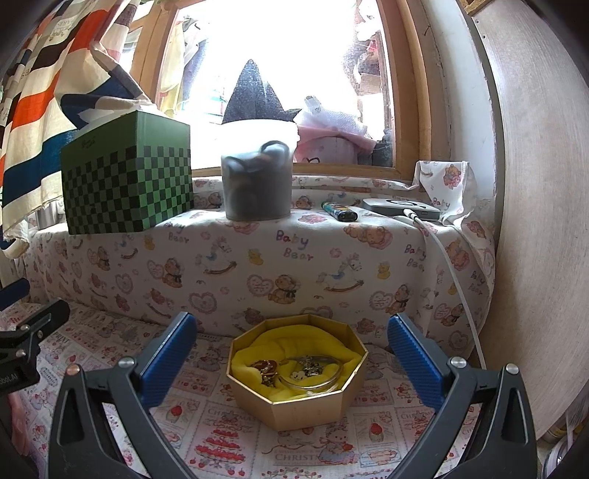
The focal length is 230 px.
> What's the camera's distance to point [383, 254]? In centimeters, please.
about 21.0 cm
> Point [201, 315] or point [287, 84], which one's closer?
point [201, 315]
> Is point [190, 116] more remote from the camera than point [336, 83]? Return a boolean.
false
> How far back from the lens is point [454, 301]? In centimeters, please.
about 22.4 cm
